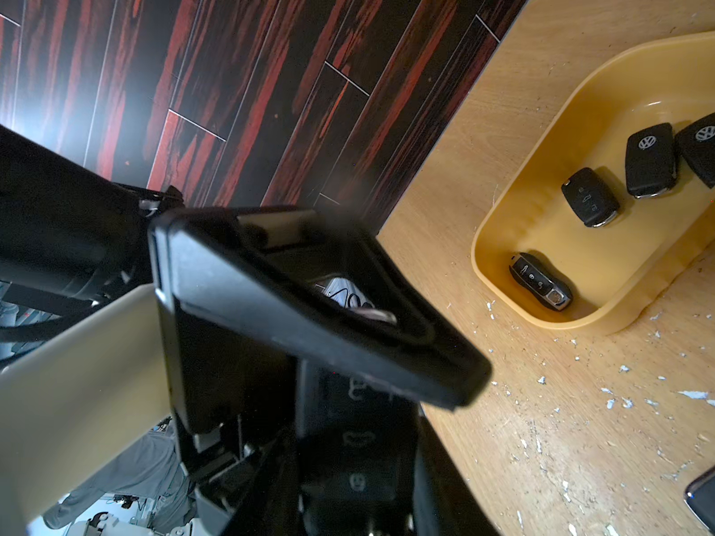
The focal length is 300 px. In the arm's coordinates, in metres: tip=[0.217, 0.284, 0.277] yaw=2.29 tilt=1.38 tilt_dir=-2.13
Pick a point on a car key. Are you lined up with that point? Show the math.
Car key: pixel (353, 436)
Spot straight below the gripper: (676, 511)
Offset right in the picture ≈ 0.017 m (measured in the arm's xy plane; from this camera angle, the point appears left of the landing spot)
Offset up in the picture ≈ -0.005 m (measured in the arm's xy plane; from this camera angle, the point appears above the landing spot)
Picture right, in the arm's axes = (cos(yaw), sin(yaw)) = (cos(2.29), sin(2.29)) = (-0.659, 0.752)
Picture up, in the arm's axes = (-sin(yaw), cos(yaw)) = (-0.752, -0.659)
Move = offset right × picture right + offset up × picture up = 0.017 × (-0.659, 0.752) + (-0.005) × (-0.752, -0.659) = (-0.007, 0.016) m
Target = tip + move = (0.217, 0.284) + (-0.007, 0.016) = (0.210, 0.300) m
Length of the move = √((-0.007)² + 0.016²) = 0.017 m
Lined up (within 0.02 m)? 0.017 < 0.02, so yes
